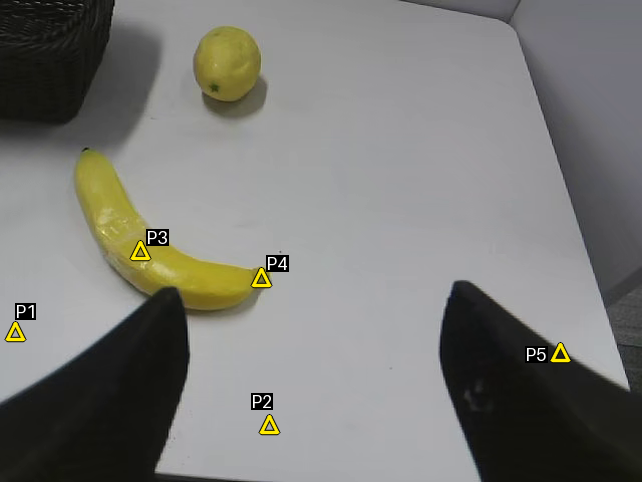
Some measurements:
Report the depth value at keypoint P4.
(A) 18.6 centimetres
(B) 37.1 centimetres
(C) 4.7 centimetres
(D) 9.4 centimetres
(B) 37.1 centimetres

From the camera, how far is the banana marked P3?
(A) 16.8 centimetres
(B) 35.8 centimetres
(B) 35.8 centimetres

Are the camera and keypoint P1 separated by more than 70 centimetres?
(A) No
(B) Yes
(A) No

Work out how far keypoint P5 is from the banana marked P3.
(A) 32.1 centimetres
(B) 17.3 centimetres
(A) 32.1 centimetres

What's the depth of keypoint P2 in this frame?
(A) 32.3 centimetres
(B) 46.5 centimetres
(A) 32.3 centimetres

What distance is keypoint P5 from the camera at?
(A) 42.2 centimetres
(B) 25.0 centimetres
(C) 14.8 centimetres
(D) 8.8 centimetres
(D) 8.8 centimetres

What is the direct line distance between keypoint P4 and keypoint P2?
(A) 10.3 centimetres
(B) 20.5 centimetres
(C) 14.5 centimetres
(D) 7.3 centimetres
(A) 10.3 centimetres

